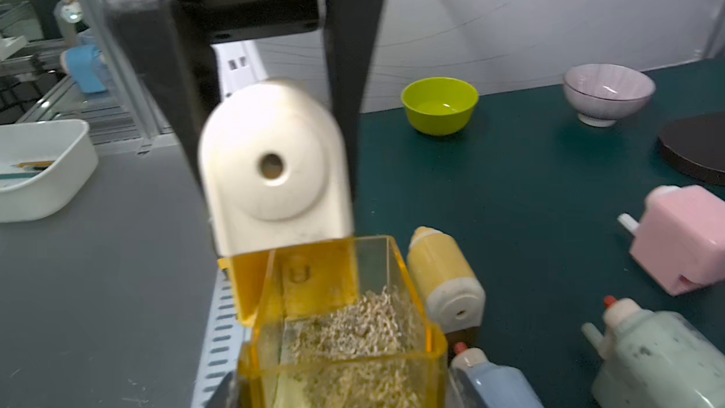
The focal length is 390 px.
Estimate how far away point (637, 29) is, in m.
0.662
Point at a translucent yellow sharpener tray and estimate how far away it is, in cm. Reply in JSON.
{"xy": [311, 374], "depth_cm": 8.6}
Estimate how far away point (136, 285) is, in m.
0.439
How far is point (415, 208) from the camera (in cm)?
49.6
